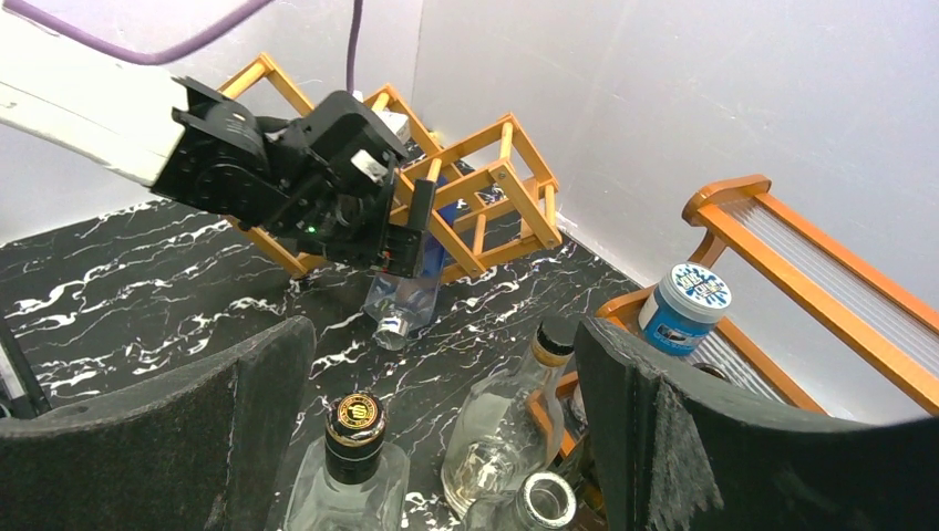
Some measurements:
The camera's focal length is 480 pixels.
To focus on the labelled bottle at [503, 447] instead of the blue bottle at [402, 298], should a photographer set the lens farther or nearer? nearer
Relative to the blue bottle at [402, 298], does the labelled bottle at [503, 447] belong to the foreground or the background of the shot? the foreground
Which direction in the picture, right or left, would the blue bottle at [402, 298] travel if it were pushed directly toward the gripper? right
